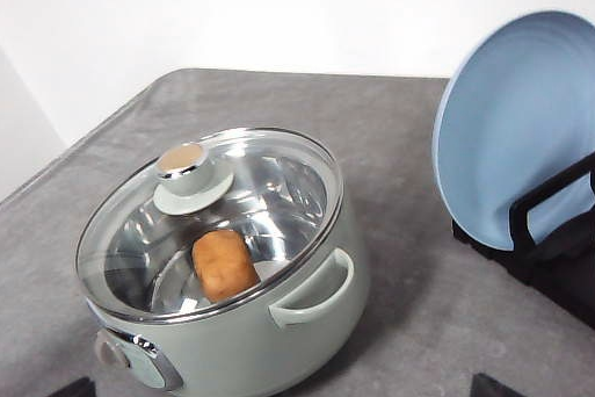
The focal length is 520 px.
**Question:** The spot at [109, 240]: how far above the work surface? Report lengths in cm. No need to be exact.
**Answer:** 12

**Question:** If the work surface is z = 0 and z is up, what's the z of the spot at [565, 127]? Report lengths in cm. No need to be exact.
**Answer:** 8

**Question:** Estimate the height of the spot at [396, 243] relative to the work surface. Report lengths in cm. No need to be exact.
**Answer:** 0

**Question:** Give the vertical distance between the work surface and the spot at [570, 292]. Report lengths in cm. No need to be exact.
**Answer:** 2

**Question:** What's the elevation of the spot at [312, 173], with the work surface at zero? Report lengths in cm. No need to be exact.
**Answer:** 12

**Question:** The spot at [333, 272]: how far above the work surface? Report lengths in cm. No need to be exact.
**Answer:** 11

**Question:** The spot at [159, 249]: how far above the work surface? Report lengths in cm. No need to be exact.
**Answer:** 7

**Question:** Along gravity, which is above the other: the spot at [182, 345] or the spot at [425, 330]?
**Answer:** spot at [182, 345]

